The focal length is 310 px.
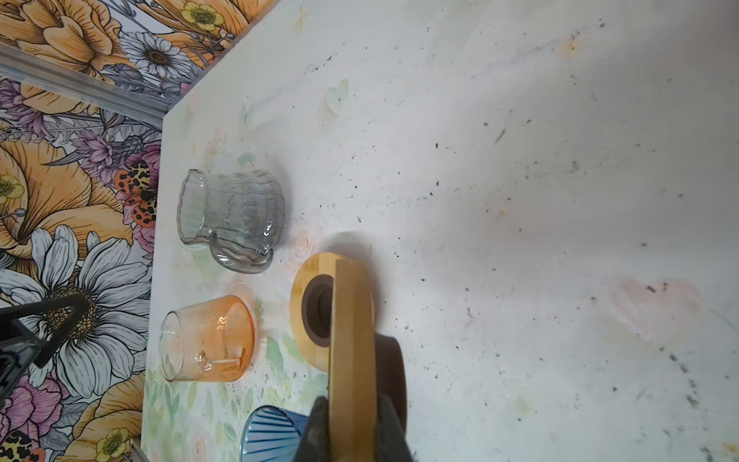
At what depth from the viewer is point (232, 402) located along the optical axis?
40.6 centimetres

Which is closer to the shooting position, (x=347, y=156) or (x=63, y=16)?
(x=347, y=156)

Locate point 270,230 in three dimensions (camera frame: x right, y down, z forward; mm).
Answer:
(-113, 0, 340)

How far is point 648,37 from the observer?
17.7 centimetres

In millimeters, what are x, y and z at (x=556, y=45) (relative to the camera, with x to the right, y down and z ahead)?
(117, -109, 204)

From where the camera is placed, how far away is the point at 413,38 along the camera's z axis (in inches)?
10.78

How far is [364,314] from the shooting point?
0.088 m

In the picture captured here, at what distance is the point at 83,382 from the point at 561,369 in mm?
860

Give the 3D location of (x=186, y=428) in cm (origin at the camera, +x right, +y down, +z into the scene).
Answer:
(-30.8, 31.0, 49.0)

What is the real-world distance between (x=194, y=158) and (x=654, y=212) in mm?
640

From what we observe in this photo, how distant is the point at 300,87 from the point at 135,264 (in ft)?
2.030

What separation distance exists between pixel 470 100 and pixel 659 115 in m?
0.106

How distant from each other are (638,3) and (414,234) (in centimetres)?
17.9

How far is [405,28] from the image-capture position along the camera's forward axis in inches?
11.07

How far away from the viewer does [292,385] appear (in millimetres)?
330

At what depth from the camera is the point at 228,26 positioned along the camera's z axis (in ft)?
1.707

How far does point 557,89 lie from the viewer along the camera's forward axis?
0.659 feet

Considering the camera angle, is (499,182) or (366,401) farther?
(499,182)

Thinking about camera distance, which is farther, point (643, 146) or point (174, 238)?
point (174, 238)

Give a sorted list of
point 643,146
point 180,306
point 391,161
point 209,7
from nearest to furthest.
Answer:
point 643,146, point 391,161, point 209,7, point 180,306

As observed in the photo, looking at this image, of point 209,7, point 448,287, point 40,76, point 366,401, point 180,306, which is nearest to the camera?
point 366,401

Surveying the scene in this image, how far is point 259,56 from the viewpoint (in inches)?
17.43

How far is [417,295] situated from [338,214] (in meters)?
0.115
